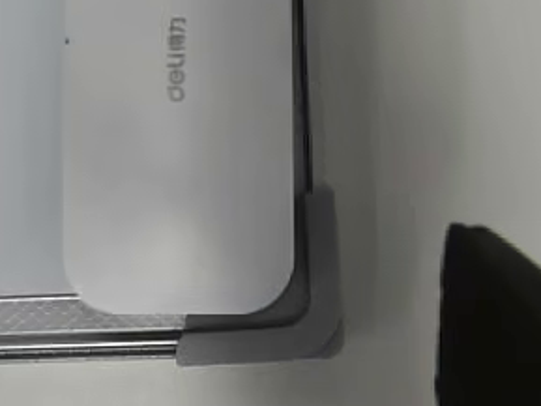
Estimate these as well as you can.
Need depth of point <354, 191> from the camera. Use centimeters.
27.7
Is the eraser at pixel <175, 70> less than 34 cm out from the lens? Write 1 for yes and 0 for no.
1
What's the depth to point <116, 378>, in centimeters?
27.3
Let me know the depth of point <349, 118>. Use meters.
0.277
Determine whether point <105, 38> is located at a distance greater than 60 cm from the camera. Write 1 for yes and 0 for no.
0
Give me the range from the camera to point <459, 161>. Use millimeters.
279
